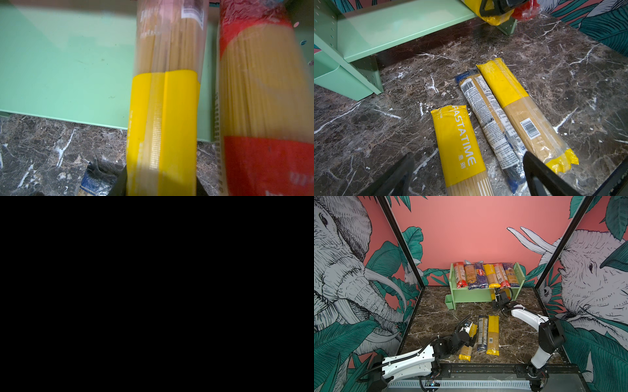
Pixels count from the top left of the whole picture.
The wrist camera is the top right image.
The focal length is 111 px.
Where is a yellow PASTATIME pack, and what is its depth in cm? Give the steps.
Location: (458, 144)
Edges: (440, 159), (479, 148)
Apparent size = √((479 - 440)² + (159 - 148)²) = 41 px
Physical size ≈ 8.1 cm
Distance from the camera = focal length × physical size / apparent size = 111 × 8.1 / 41 = 21.9 cm
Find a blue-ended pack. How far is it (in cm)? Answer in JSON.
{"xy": [489, 109], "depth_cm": 25.8}
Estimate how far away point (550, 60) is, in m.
0.380
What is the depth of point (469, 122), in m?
0.263
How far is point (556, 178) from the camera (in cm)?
6.5
